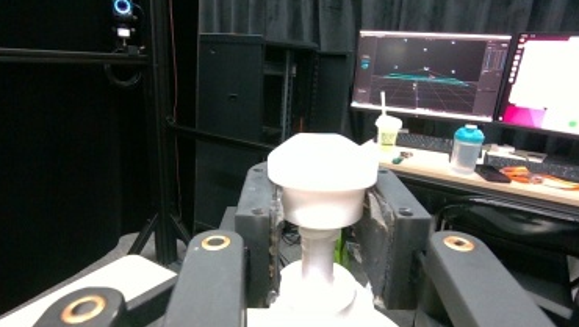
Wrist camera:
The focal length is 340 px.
[request] Estimate depth: point (431, 66). (in meters) No need to be exact. Reply in plain English.
[reply] Point (431, 66) sits about 1.4 m away.
[request] Give the depth of point (523, 108) relative to the camera. (in meters) No need to be exact. Reply in plain English.
[reply] I'd estimate 1.3 m.
[request] Which is at less depth: point (365, 94) or point (282, 88)? Reply in plain English.
[reply] Going with point (365, 94).
[request] Compute the depth of point (551, 53) in camera coordinates. (in meters) No need to be exact. Reply in plain English.
[reply] Looks like 1.2 m.
[request] In this picture, how far from the camera is point (108, 125)? (in meters) No need to be exact. Reply in plain English.
[reply] 1.5 m.
[request] Quick one: depth of point (41, 19)? (in meters) No need to be exact. Reply in plain English.
[reply] 1.2 m.
